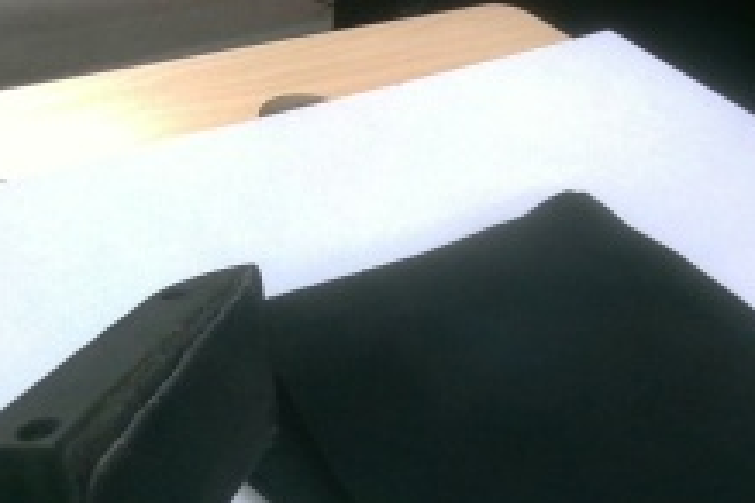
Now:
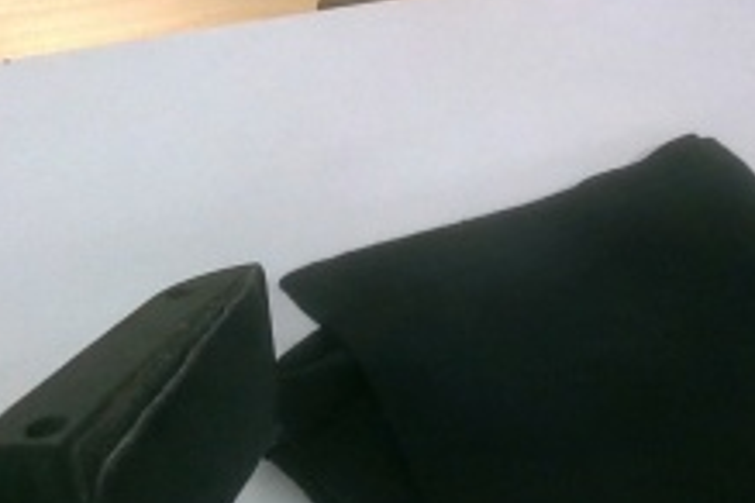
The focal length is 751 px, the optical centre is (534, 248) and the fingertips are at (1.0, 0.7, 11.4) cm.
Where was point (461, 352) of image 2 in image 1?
[370, 369]
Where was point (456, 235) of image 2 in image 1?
[363, 280]
